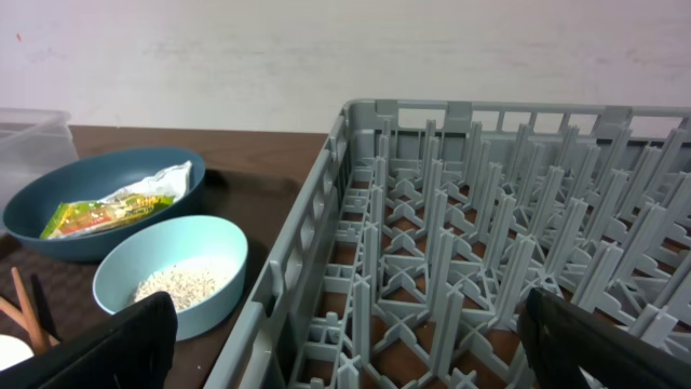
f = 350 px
Along the gripper's pointing direction, the rice lies ahead of the fingertips by 187 mm.
Seen from the wrist camera, the rice is offset from the fingertips by 136 mm to the left.
